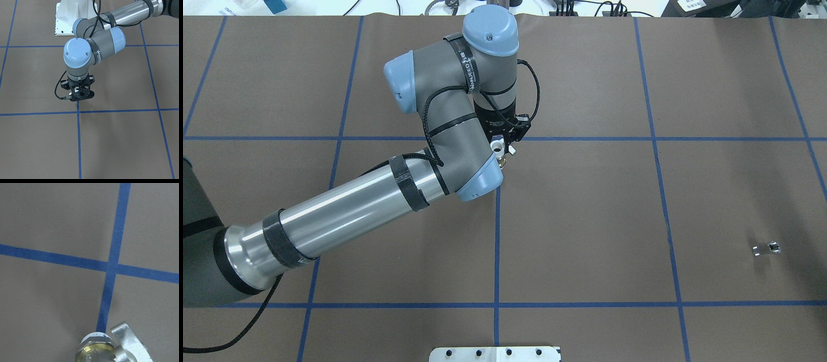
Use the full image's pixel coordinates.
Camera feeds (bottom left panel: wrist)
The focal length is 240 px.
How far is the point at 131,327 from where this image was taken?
24.3 cm

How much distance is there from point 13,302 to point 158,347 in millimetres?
154

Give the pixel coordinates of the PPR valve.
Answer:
(101, 360)

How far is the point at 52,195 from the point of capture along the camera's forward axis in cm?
22.8

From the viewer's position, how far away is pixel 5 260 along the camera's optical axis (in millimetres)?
235

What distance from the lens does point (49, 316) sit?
0.792 ft

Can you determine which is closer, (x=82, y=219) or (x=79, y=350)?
(x=79, y=350)

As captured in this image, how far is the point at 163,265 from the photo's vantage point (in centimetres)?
23.6

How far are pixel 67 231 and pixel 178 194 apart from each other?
111mm

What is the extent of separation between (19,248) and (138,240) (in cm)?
11.6

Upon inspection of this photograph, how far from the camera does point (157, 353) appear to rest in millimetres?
247

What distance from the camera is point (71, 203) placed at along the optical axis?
229 millimetres

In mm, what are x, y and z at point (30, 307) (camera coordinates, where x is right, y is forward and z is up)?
(-59, 240, -35)

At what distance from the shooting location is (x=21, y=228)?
0.23 metres

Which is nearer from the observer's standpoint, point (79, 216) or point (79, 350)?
point (79, 350)

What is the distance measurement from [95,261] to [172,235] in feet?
0.26

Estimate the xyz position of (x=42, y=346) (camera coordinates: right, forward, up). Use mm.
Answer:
(-48, 245, -75)
